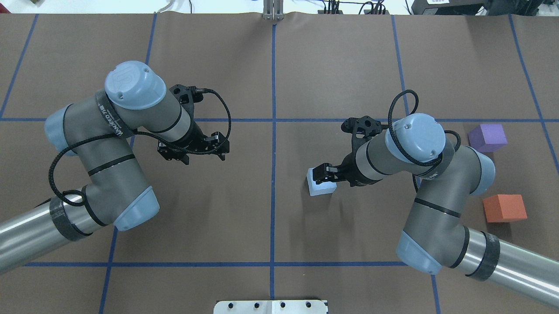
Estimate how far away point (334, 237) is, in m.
0.79
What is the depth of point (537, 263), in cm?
46.8
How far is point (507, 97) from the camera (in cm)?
93.5
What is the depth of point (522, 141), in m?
0.89
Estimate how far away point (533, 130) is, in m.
0.90
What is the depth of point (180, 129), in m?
0.56
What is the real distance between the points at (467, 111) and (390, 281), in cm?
55.7
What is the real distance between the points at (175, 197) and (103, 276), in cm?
24.7
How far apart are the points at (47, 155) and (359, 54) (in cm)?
97.0
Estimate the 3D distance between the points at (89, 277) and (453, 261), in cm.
79.1
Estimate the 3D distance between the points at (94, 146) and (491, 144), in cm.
92.4
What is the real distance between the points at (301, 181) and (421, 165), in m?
0.39
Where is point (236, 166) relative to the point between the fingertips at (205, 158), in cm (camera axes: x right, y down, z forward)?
6.2, 2.1, 10.4
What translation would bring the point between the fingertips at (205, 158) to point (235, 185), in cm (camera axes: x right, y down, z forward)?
6.2, 7.2, 8.0
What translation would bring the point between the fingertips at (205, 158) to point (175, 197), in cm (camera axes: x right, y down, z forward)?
-9.6, 10.3, 6.7
